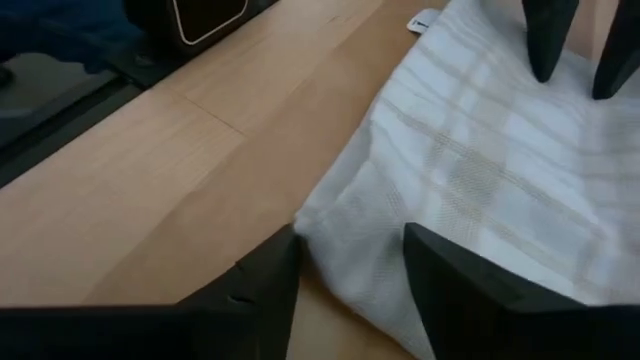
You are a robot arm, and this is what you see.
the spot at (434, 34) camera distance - 0.180 metres
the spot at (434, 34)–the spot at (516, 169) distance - 0.089 metres
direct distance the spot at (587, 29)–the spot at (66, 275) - 0.354 metres
